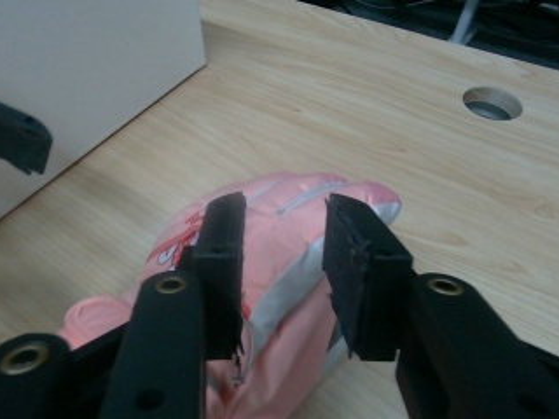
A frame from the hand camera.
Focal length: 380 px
Measured from the camera, the closer of the spot at pixel x=395, y=89 and the spot at pixel x=549, y=274 is the spot at pixel x=549, y=274.
Relative to the camera, the spot at pixel x=386, y=159 sits at a depth of 0.315 metres.
Seen from the camera, of the spot at pixel x=55, y=290 and the spot at pixel x=435, y=154 the further one is the spot at pixel x=435, y=154.
The spot at pixel x=435, y=154 and the spot at pixel x=55, y=290 sit about 0.302 metres from each other.
The spot at pixel x=168, y=128 appears at a camera distance of 0.334 metres.
The spot at pixel x=395, y=89 and the spot at pixel x=168, y=128 are 0.218 metres apart.
The spot at pixel x=386, y=159 and the spot at pixel x=425, y=49 sit about 0.179 metres from each other.
